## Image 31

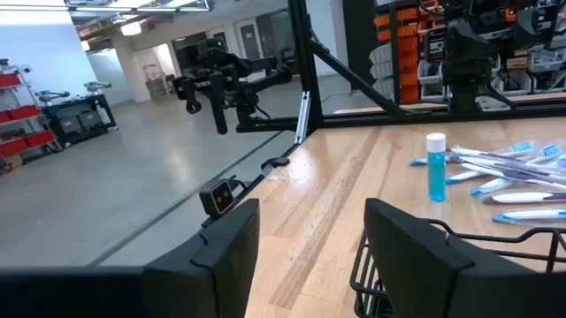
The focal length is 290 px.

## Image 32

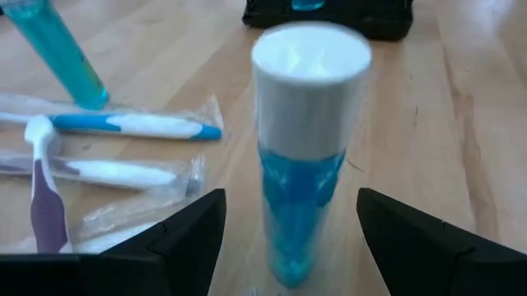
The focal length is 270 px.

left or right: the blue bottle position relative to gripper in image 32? left
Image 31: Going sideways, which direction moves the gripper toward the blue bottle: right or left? right
